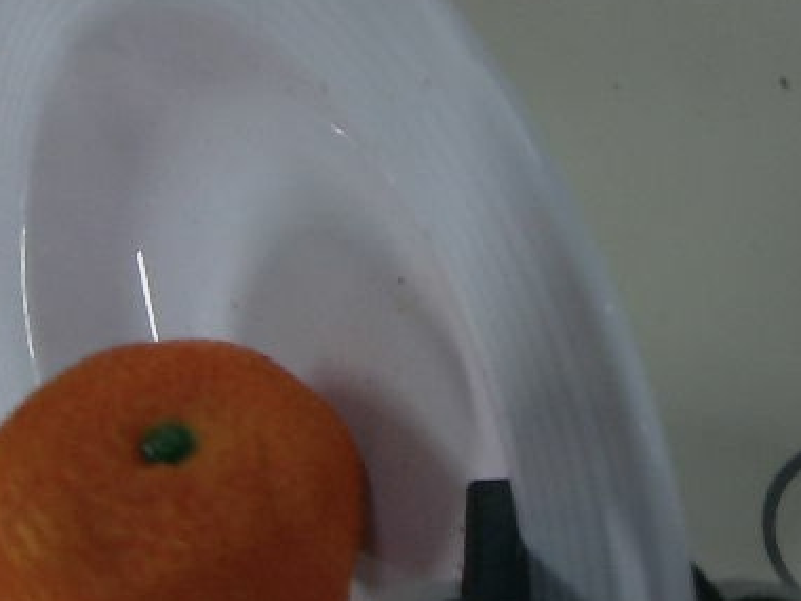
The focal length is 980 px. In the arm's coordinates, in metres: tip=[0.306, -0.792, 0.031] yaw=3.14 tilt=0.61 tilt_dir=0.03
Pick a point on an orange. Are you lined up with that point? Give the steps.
Orange: pixel (161, 511)
Where the gripper would land if lowered straight down: (629, 486)
Gap right in the image ~ -0.054 m
Gap up in the image ~ 0.007 m, after correcting for the viewing angle (in raw pixels, the point is below the landing spot)
Image right, in the arm's axes = (cos(yaw), sin(yaw)) = (cos(3.14), sin(3.14)) = (-1.000, 0.002)
Image up, in the arm's axes = (-sin(yaw), cos(yaw)) = (-0.002, -1.000)
Move = gap right * image right + gap up * image up = -0.054 * (-1.000, 0.002) + 0.007 * (-0.002, -1.000) = (0.054, -0.007) m
Target = tip + move = (0.306, -0.792) + (0.054, -0.007) = (0.360, -0.799) m
Length of the move = sqrt(0.054**2 + (-0.007)**2) = 0.054 m
Lined up (within 0.02 m)? 0.054 >= 0.02, so no
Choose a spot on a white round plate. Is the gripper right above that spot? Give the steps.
White round plate: pixel (226, 125)
Where the gripper would land if lowered straight down: (629, 486)
Gap right in the image ~ -0.079 m
Gap up in the image ~ 0.067 m
Image right, in the arm's axes = (cos(yaw), sin(yaw)) = (cos(3.14), sin(3.14)) = (-1.000, 0.002)
Image up, in the arm's axes = (-sin(yaw), cos(yaw)) = (-0.002, -1.000)
Move = gap right * image right + gap up * image up = -0.079 * (-1.000, 0.002) + 0.067 * (-0.002, -1.000) = (0.079, -0.067) m
Target = tip + move = (0.306, -0.792) + (0.079, -0.067) = (0.385, -0.859) m
Length of the move = sqrt(0.079**2 + (-0.067)**2) = 0.104 m
Lined up (within 0.02 m)? 0.104 >= 0.02, so no
